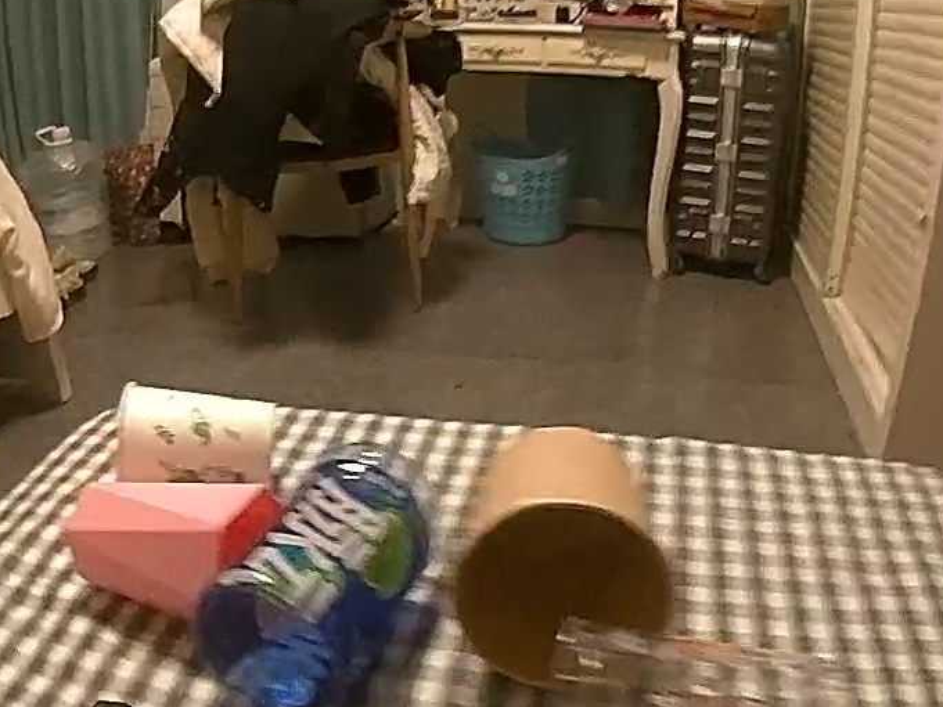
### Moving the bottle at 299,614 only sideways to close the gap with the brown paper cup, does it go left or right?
right

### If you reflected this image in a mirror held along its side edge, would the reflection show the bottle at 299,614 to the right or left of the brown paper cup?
right

